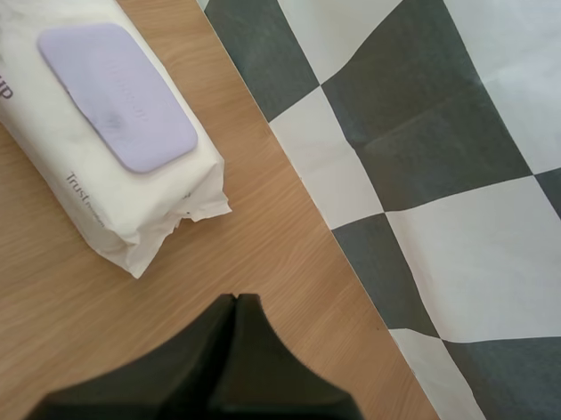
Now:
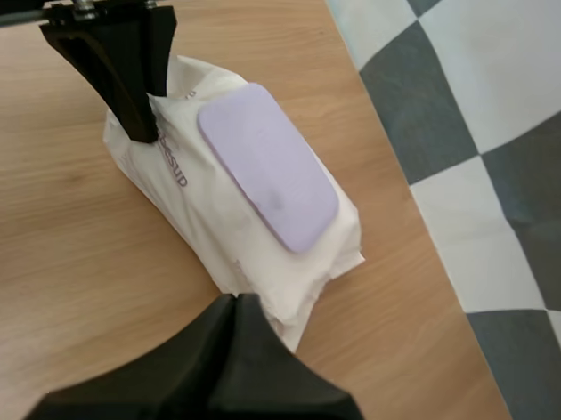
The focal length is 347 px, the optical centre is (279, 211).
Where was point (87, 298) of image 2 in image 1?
out of view
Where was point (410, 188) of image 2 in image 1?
[269, 125]
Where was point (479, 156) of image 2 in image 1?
[320, 86]
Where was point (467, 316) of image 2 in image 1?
[332, 232]
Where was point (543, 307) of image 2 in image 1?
[382, 211]
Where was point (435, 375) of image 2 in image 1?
[310, 286]
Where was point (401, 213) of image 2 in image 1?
[263, 149]
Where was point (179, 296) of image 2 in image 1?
[33, 261]
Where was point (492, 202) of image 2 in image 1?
[336, 127]
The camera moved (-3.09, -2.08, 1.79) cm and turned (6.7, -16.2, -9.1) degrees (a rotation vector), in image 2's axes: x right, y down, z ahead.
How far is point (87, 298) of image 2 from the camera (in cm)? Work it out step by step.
In image 1: out of view, so can't triangulate
Depth by eye ≈ 23.4 cm
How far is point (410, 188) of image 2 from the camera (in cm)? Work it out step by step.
In image 1: (269, 125)
Lens distortion: small
With the camera's turn undone = (269, 125) rotated by (-6.7, 16.2, 9.1) degrees = (379, 172)
Shift in x = 379 − 410 = -31 px
Pixels from centre = 379 − 279 = 100 px
Depth = (focal length × move right − pixels from centre × move ahead) / shift = (347 × (-3.09) − 100 × 1.79) / (-31) = (-1072.23 − 179) / (-31) = -1251.23 / (-31) = 40.4 cm
